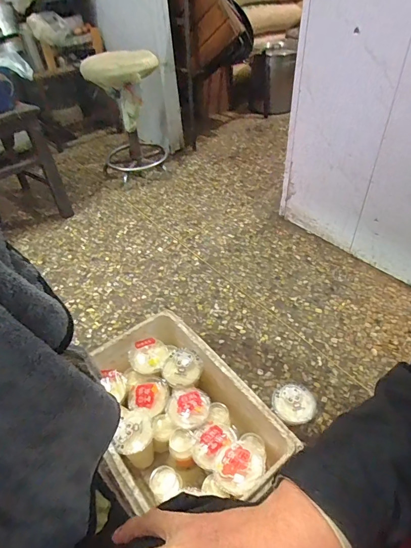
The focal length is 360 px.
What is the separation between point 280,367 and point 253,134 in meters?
1.472

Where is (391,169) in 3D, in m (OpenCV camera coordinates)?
(0.557, -0.312, 1.075)

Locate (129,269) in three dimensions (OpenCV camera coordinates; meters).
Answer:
(-0.279, -0.016, 1.318)

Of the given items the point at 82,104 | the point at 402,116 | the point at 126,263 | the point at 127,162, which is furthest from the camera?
the point at 82,104

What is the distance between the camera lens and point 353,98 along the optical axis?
1054 mm

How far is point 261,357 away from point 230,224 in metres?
0.633

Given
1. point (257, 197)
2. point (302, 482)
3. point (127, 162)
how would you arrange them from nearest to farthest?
point (302, 482)
point (257, 197)
point (127, 162)

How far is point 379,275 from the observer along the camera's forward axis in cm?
119.2

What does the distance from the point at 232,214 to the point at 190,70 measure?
0.826 metres

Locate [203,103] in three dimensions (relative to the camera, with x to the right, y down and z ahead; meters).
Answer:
(-0.011, -1.042, 2.190)

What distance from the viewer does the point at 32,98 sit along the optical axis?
2093 millimetres

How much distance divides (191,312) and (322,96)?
0.800 metres

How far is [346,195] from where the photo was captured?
119.8cm

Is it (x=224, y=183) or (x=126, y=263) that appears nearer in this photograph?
(x=126, y=263)

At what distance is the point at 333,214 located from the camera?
4.110 ft

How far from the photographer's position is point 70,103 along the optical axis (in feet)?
7.199

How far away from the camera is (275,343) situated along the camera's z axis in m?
1.024

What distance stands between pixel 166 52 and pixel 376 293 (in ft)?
4.702

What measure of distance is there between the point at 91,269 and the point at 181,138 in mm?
990

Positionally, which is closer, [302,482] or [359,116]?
[302,482]

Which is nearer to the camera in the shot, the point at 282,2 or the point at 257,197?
the point at 257,197

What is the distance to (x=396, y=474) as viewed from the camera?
272 millimetres

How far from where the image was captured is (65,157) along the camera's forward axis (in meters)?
2.042
